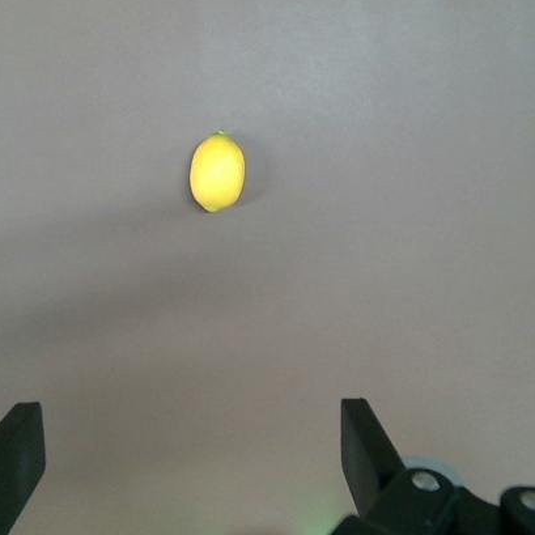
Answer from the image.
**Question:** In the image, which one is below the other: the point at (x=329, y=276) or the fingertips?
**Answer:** the fingertips

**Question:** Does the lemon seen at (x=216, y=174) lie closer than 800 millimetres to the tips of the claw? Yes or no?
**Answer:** yes

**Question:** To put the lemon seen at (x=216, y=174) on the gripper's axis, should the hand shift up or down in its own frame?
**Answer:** up

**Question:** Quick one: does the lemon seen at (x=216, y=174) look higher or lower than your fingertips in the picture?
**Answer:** higher

